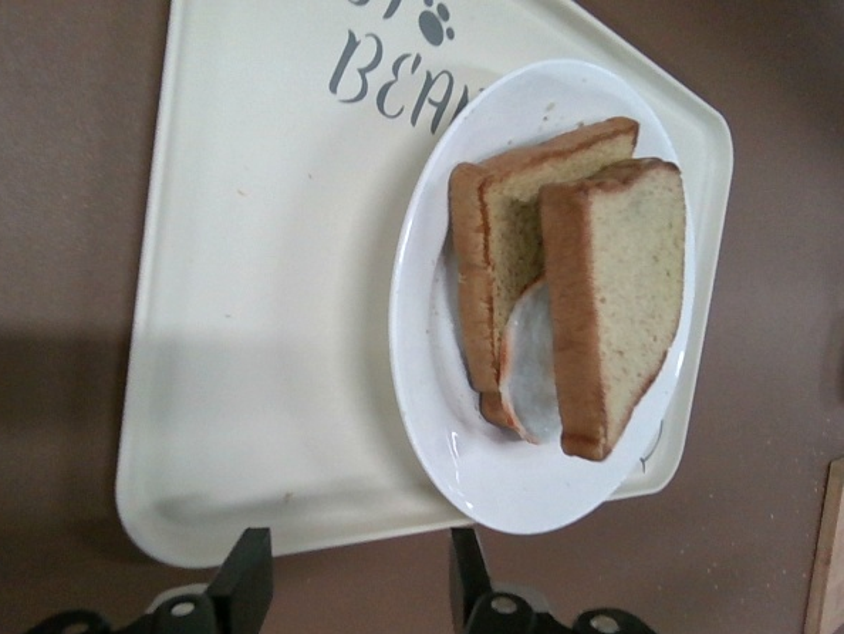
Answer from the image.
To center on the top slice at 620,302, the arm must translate right.
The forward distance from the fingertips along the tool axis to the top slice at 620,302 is 2.9 in.
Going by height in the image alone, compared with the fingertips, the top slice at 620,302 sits higher.
